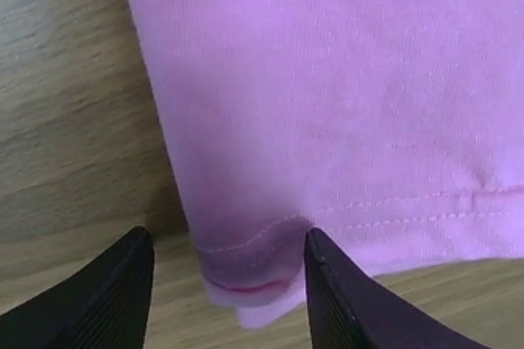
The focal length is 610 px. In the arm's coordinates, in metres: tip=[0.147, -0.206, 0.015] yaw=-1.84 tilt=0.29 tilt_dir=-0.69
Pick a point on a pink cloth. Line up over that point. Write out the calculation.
Pink cloth: at (439, 13)
Going straight down, the gripper lands at: (224, 241)
Error right in the picture ≈ 0.045 m
Error up in the picture ≈ 0.056 m
Picture right, in the arm's axes = (cos(yaw), sin(yaw)) = (cos(-1.84), sin(-1.84)) = (-0.266, -0.964)
Picture up, in the arm's axes = (-sin(yaw), cos(yaw)) = (0.964, -0.266)
Move = error right · picture right + error up · picture up = 0.045 · (-0.266, -0.964) + 0.056 · (0.964, -0.266) = (0.042, -0.058) m
New position = tip + move = (0.147, -0.206) + (0.042, -0.058) = (0.189, -0.264) m
Distance to move = √(0.042² + (-0.058)²) = 0.072 m
Lined up to begin with (within 0.02 m)? 0.072 ≥ 0.02, so no
